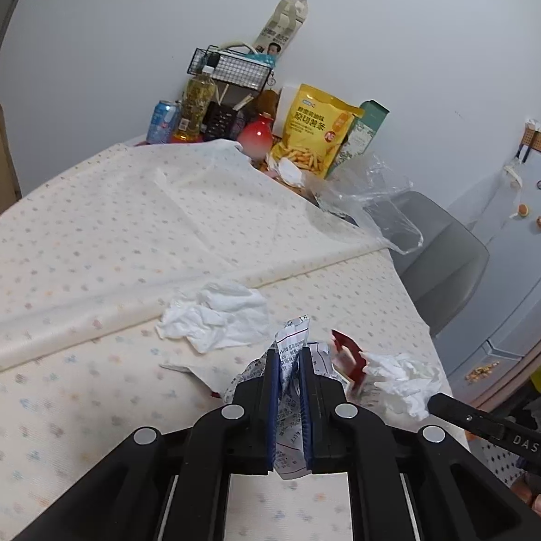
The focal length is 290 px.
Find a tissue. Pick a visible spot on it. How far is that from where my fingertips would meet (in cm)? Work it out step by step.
Where the fingertips would meet: pixel (285, 359), depth ≈ 13.1 cm
Tissue: pixel (225, 313), depth ≈ 24.4 cm
Ahead = object depth - fingertip depth = 24.4 - 13.1 = 11.3 cm
Right of the fingertips ≈ -5.2 cm
Down from the fingertips ≈ -1.0 cm
Distance = sqrt(ahead^2 + right^2 + down^2) = sqrt(11.3^2 + (-5.2)^2 + (-1.0)^2) = 12.5 cm
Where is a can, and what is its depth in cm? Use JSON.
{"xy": [166, 113], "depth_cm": 52.8}
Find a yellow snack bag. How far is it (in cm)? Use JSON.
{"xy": [318, 119], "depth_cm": 72.1}
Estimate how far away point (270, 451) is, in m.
0.07
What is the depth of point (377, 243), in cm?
61.2
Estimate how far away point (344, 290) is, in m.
0.43
